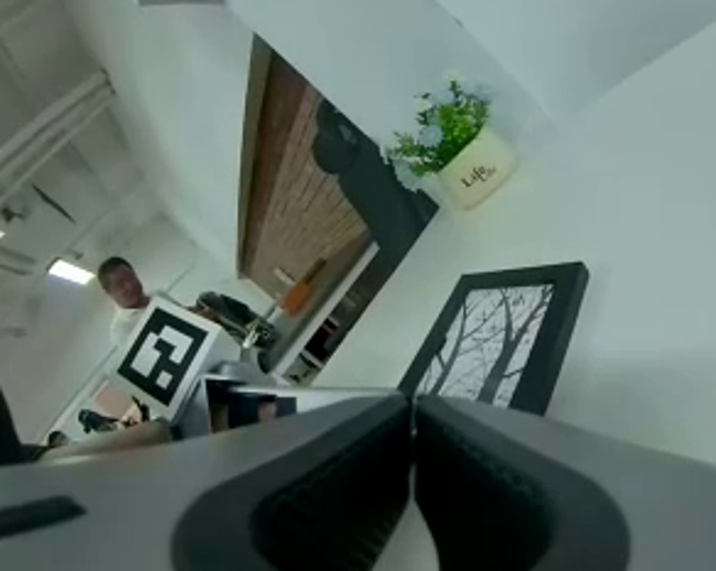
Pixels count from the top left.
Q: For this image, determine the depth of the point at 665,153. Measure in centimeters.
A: 21.0
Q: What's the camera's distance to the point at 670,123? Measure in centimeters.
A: 22.2
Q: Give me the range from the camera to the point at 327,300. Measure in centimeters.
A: 146.3
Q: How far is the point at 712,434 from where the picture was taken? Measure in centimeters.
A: 9.6
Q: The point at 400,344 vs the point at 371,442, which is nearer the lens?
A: point at 371,442
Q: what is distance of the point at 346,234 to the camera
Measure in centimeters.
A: 192.3
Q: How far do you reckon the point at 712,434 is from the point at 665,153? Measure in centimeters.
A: 22.2
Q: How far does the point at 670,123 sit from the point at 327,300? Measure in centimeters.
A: 131.1
